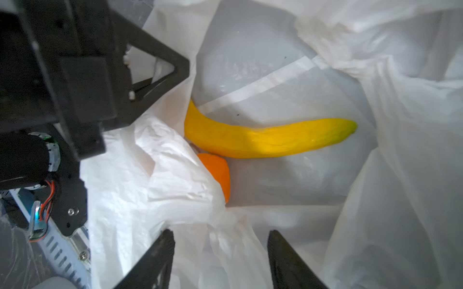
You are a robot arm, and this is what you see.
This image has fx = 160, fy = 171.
fingertips to the banana at [263, 140], forward component along the gripper's pointing direction only? Report lengths in inches.
Answer:
3.1
Q: in the gripper's frame, how should the end effector translate to align with the banana at [263, 140]? Report lengths in inches.
Answer:
1.6 right, then 0.8 up
